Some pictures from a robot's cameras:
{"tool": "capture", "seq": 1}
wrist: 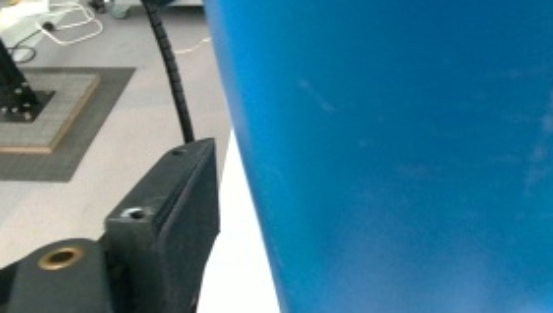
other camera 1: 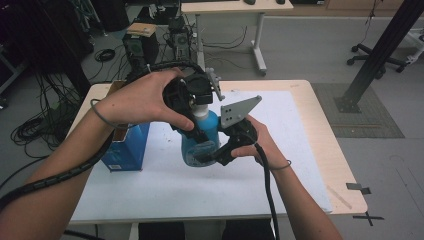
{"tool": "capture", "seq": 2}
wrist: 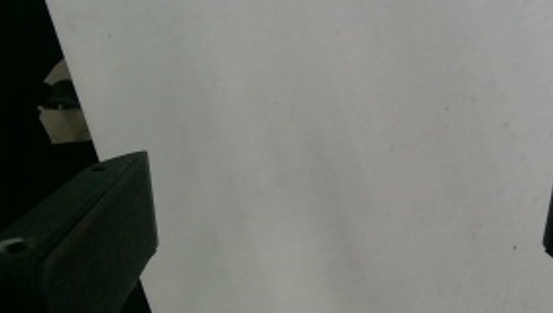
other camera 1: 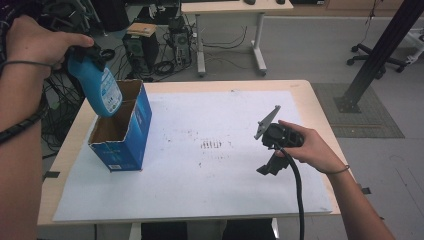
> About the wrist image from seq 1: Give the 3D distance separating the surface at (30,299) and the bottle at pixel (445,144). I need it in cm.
I'd say 5.6cm.
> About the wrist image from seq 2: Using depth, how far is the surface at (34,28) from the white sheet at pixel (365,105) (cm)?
Around 35.3cm, point to point.
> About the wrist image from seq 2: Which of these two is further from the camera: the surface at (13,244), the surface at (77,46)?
the surface at (77,46)
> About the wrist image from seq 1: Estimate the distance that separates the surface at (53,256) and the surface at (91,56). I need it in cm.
Roughly 201.3cm in a straight line.
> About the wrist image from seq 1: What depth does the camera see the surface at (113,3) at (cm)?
Roughly 219.5cm from the viewpoint.
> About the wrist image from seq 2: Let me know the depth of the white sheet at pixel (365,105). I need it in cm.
21.2cm, roughly.
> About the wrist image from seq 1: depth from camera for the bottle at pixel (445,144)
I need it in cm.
Looks like 4.3cm.
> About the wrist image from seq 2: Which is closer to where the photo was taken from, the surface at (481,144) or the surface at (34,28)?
Going with the surface at (481,144).
